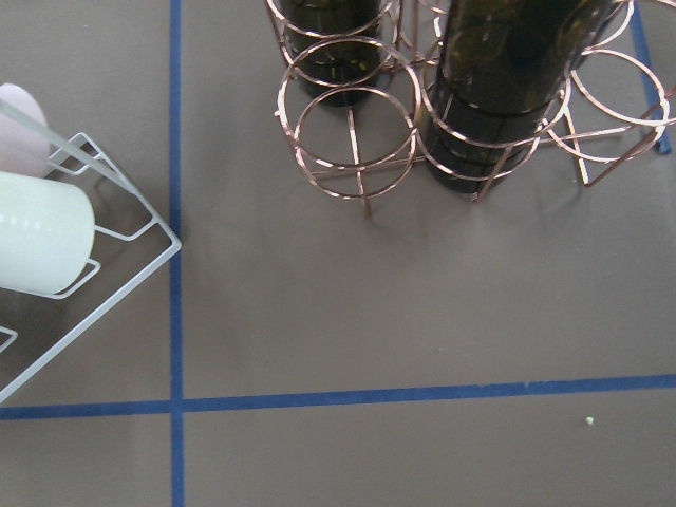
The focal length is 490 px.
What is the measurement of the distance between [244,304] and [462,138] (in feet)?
0.683

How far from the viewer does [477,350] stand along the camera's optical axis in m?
0.374

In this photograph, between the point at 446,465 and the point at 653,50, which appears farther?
the point at 653,50

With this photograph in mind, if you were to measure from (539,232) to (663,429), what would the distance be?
0.167m

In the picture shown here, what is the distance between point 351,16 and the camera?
0.318m

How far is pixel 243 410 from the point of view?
1.243 ft

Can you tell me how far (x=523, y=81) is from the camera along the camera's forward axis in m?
0.252

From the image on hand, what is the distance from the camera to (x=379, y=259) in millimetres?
393

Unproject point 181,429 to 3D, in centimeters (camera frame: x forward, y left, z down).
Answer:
(37.9, 12.2, 13.4)

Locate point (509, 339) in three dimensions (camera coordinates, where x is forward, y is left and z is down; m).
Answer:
(0.374, -0.130, 0.063)

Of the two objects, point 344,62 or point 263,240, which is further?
point 263,240

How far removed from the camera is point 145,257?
40.6 cm

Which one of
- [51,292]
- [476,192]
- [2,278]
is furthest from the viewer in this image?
[476,192]

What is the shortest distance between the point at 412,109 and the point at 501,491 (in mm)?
305

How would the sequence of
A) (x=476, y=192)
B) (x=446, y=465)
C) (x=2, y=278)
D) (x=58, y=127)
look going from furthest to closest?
(x=58, y=127) → (x=476, y=192) → (x=446, y=465) → (x=2, y=278)

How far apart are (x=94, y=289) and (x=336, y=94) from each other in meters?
0.255

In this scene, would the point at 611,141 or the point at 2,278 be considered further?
the point at 611,141

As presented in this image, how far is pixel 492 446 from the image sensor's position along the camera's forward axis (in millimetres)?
361

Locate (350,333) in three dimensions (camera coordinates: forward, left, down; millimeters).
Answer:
(384, -9, 60)

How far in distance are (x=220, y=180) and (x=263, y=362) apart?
156 mm

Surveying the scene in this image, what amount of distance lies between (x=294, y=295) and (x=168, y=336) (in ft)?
0.348

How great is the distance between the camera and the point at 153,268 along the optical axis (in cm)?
40.3

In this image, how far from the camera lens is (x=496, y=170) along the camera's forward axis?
31.6 cm
